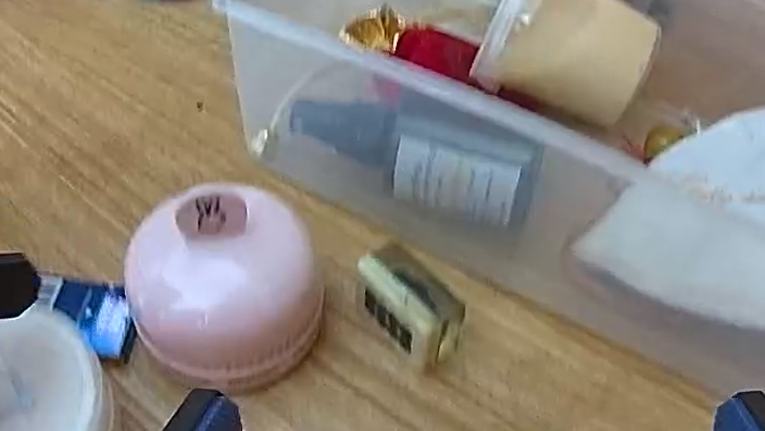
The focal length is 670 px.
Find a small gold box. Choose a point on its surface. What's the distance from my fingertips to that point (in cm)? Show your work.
Where the fingertips would meet: at (479, 411), depth ≈ 12.9 cm
Small gold box: at (410, 309), depth ≈ 19.5 cm
Forward = object depth - fingertip depth = 19.5 - 12.9 = 6.6 cm
Right of the fingertips ≈ -2.0 cm
Down from the fingertips ≈ -1.2 cm
Straight-line distance = √(forward² + right² + down²) = √(6.6² + (-2.0)² + (-1.2)²) = 7.0 cm
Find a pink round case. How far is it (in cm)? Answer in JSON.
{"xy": [225, 276], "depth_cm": 17.3}
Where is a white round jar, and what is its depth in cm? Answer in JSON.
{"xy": [2, 418], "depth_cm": 14.0}
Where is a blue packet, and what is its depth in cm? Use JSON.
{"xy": [95, 309], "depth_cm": 19.2}
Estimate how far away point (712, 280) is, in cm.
18.1
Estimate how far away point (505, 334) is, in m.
0.223
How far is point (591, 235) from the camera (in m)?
0.194
